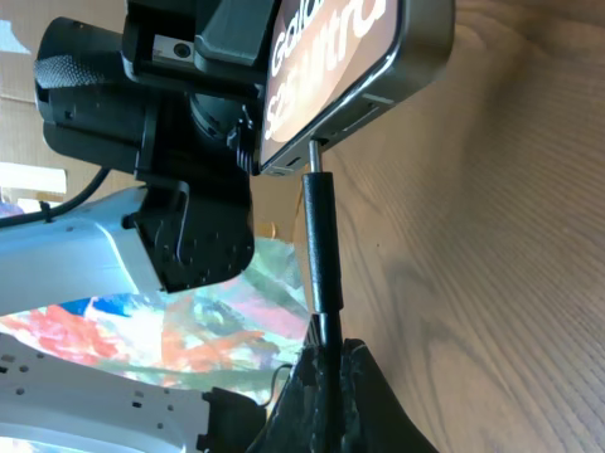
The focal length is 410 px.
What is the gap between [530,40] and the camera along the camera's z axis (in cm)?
25.2

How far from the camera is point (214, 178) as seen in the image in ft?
0.786

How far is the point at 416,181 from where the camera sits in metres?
0.379

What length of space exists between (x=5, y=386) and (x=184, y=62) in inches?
11.31

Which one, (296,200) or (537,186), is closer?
(537,186)

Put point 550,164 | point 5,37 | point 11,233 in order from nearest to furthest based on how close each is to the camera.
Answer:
point 550,164 < point 11,233 < point 5,37

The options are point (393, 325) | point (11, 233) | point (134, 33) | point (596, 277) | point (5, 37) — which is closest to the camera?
point (134, 33)

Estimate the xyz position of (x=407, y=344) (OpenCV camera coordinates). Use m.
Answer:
(0.092, 0.103, 0.353)

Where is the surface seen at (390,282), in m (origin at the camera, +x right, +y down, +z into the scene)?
(0.088, 0.056, 0.408)

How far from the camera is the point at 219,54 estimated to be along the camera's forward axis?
0.434 feet

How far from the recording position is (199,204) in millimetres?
235

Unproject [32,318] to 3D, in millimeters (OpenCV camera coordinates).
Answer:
(-663, 228, 1029)

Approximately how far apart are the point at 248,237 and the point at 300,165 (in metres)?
0.147

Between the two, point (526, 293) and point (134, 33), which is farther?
point (526, 293)

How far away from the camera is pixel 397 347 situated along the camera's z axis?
371 mm

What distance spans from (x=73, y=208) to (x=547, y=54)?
0.309 m

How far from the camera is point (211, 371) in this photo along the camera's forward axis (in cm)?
114.0

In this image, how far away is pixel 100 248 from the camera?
0.245 m

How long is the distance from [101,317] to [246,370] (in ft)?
1.319

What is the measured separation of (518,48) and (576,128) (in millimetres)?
87

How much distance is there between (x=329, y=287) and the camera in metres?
0.091

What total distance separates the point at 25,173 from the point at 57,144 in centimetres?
72.7

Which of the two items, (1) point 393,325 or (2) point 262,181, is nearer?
(1) point 393,325
